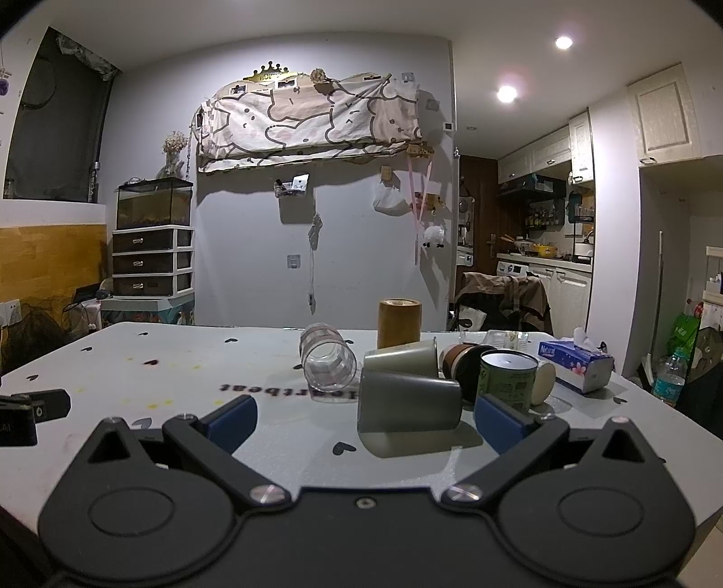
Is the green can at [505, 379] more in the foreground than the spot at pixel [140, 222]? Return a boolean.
True
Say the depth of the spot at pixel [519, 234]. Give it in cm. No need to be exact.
341 cm or so.
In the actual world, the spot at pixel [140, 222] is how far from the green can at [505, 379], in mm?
roughly 1427 mm
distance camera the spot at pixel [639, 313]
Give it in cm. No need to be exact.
The depth is 138 cm.
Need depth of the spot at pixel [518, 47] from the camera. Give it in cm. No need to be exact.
I'd say 112 cm.
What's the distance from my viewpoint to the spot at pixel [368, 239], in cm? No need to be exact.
It's about 136 cm away.
